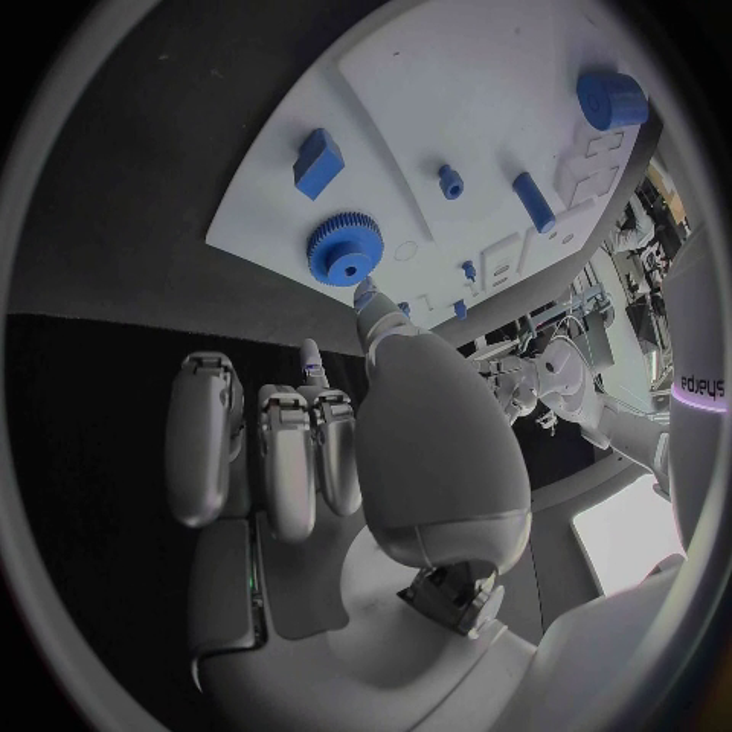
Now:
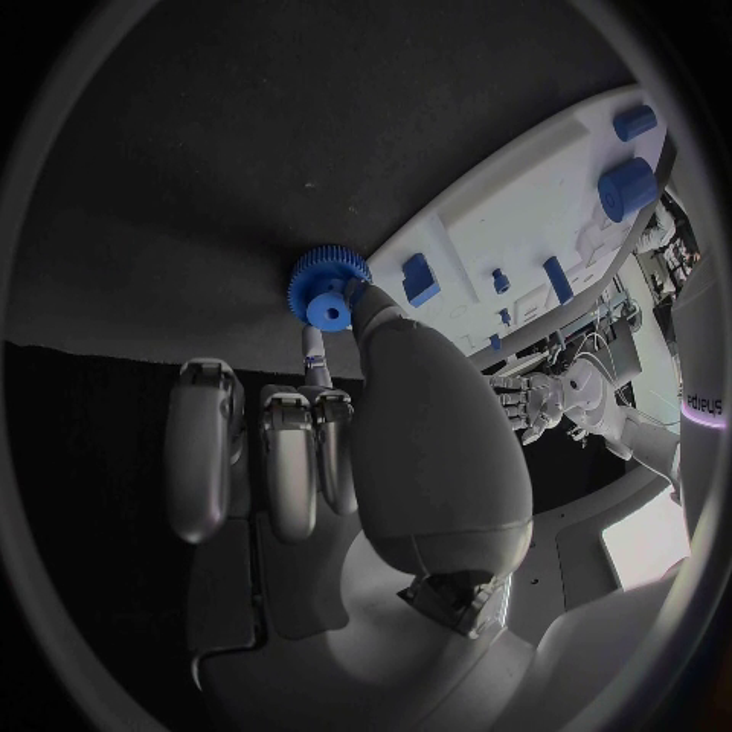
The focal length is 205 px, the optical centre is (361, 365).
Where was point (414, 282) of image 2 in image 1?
[304, 158]
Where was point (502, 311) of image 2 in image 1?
[465, 264]
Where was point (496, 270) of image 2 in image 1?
[443, 167]
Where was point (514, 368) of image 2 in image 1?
[484, 354]
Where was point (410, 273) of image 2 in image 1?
[304, 151]
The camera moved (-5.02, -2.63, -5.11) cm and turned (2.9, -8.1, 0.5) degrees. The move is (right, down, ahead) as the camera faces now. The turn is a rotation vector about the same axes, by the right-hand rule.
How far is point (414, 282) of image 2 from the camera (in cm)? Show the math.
Same point in image 1: (304, 158)
Lens distortion: too large to triangulate
Depth ≈ 12.9 cm
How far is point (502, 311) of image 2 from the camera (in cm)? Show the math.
Same point in image 1: (465, 264)
Lens distortion: too large to triangulate
Depth ≈ 25.1 cm
